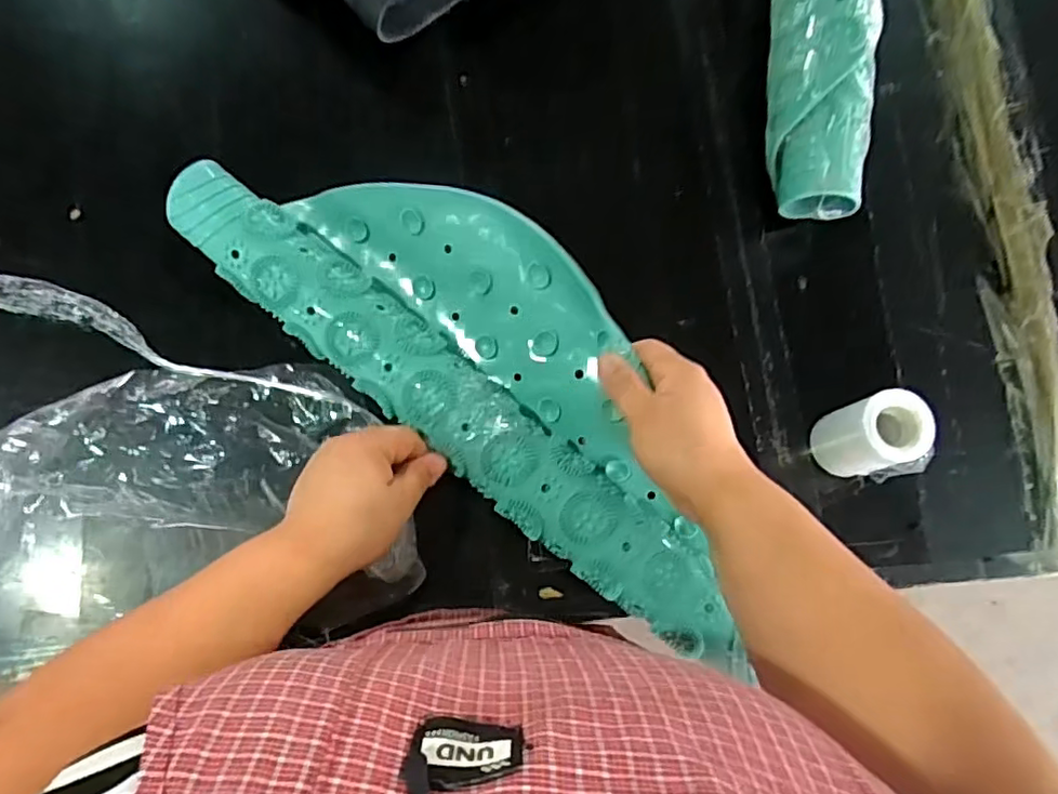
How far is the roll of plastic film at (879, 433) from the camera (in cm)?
50.7
